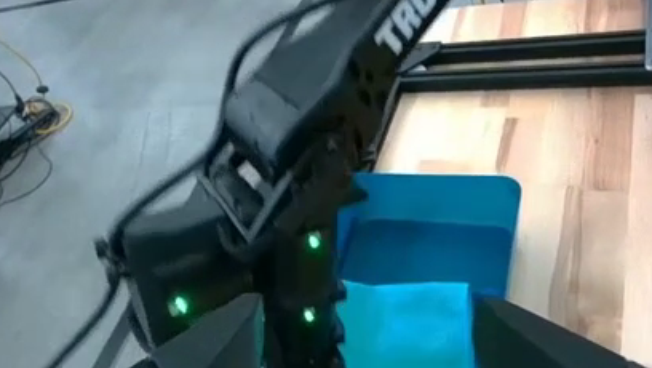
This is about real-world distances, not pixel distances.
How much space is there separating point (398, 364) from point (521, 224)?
19.0cm

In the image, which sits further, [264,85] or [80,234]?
[80,234]

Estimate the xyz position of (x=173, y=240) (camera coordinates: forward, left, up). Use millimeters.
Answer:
(269, 80, -30)

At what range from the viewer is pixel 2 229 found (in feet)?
7.831

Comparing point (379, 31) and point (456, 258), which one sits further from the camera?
point (456, 258)

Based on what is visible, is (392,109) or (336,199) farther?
(392,109)

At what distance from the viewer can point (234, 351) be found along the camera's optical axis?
81mm

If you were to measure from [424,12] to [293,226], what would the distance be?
0.431 ft

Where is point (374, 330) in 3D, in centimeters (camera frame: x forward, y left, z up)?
(47.4, -4.5, -13.7)

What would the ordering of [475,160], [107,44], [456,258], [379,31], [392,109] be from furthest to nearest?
[107,44] → [392,109] → [475,160] → [456,258] → [379,31]

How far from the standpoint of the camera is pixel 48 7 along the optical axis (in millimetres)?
4067

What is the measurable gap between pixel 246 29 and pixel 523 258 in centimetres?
254.2

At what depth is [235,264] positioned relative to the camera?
288 millimetres

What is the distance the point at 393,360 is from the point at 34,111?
298.2 cm

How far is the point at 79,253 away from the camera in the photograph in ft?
6.901

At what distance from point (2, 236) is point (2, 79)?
135.9 centimetres

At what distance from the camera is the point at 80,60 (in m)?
3.254

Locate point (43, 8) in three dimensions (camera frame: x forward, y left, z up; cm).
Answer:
(407.8, 218.5, 134.9)

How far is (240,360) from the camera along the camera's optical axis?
0.084m

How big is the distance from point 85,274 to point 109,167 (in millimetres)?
599

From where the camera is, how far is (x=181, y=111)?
2.511m

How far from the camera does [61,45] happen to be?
350.3cm

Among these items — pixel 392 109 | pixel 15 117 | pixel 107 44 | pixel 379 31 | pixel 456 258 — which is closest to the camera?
pixel 379 31
